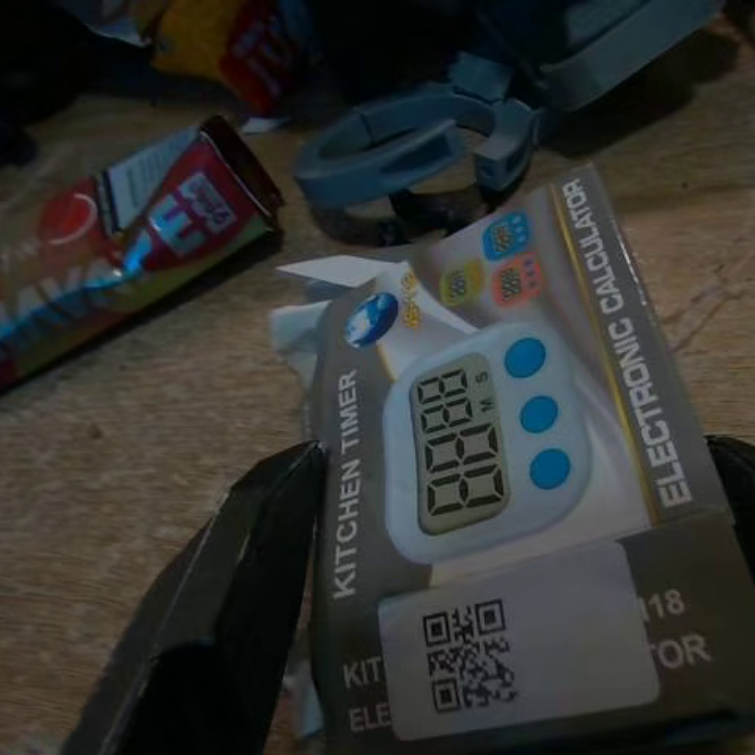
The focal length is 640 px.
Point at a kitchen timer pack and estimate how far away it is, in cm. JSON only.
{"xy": [532, 581], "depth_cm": 8.7}
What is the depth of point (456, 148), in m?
0.185
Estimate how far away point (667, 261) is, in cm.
16.5
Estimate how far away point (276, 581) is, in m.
0.085
